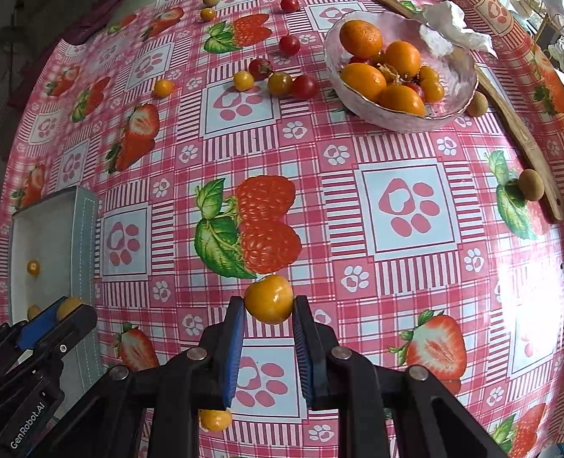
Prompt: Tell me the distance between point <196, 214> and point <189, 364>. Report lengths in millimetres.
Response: About 157 millimetres apart.

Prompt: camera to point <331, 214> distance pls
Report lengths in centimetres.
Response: I'd say 18.6 centimetres.

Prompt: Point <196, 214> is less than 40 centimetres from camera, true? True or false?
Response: true

